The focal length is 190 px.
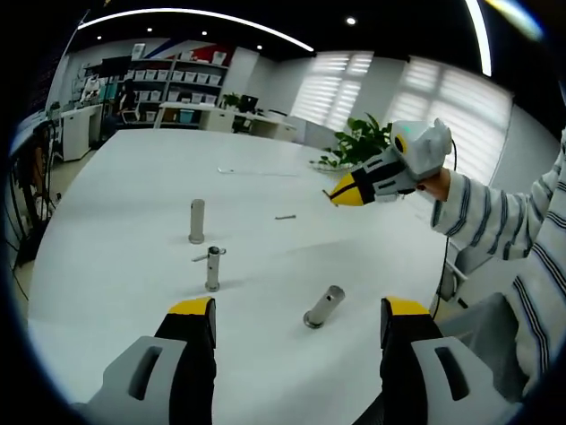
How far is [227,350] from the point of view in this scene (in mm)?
149

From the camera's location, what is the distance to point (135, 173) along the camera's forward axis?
1.196 feet

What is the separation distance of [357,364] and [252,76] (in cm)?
579.5

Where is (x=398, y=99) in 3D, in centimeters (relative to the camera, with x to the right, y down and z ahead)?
(163.5, -166.3, 199.5)

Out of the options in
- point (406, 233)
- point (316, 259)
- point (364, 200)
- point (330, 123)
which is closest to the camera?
point (364, 200)

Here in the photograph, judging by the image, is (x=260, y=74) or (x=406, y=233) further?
(x=260, y=74)

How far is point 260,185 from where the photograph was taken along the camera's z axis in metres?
0.51

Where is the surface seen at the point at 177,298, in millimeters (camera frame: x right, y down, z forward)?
(-124, 97, 179)

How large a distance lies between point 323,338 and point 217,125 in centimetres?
288.2

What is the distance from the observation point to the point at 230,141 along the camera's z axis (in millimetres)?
846

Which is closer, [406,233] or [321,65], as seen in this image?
[406,233]

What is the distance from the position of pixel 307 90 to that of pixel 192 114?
275.2cm

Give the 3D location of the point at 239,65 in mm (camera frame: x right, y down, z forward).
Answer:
(-1229, -3907, 3858)

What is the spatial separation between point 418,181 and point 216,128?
2836 millimetres

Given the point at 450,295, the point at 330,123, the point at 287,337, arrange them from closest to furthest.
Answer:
the point at 287,337 → the point at 450,295 → the point at 330,123

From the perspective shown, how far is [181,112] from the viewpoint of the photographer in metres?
3.64

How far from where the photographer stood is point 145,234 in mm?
236

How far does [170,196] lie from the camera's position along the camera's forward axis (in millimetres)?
337

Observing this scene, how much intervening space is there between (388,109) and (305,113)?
1.85 metres

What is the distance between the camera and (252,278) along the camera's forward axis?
244 millimetres

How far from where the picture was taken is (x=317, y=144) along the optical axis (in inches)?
58.82

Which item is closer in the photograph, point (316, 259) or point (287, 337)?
point (287, 337)

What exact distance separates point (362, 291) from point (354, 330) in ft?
0.27
